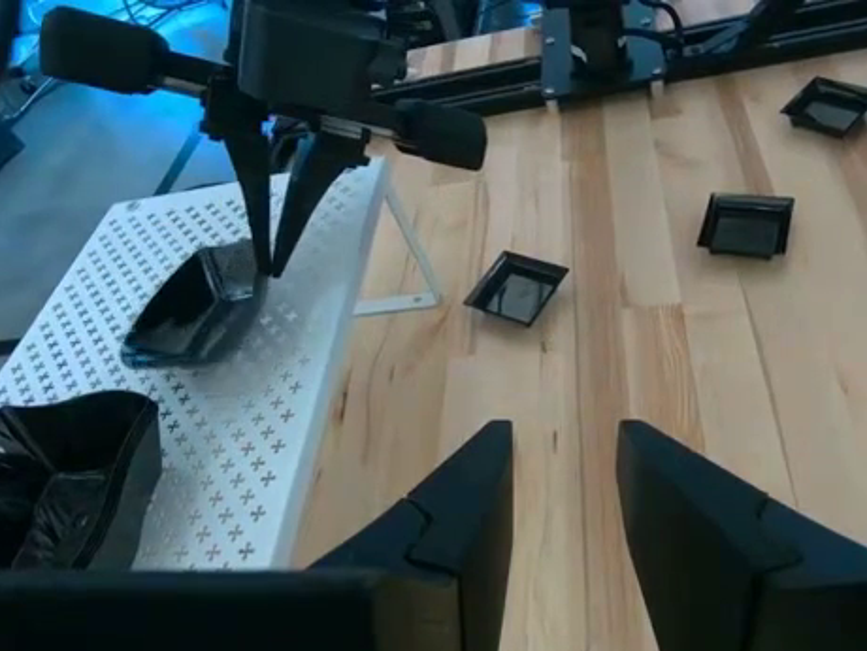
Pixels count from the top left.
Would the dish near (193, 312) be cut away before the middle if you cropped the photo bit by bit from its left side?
yes
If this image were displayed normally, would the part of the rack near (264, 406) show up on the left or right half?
left
